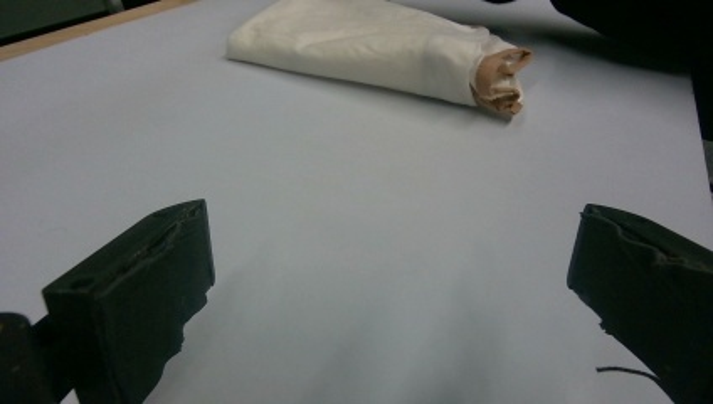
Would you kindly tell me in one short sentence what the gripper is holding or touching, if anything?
The gripper isn't holding anything.

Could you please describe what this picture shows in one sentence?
Two dark gripper fingers are spread apart above a pale, smooth surface, with a folded cream and brown item lying further back.

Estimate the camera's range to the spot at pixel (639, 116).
Roughly 261 mm

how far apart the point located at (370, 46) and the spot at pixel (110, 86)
Roughly 195 mm

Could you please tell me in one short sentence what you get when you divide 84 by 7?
Dividing 84 by 7 gives 12.

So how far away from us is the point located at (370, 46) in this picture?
Roughly 261 mm

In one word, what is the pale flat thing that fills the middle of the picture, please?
Table

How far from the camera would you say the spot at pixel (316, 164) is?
Roughly 207 mm

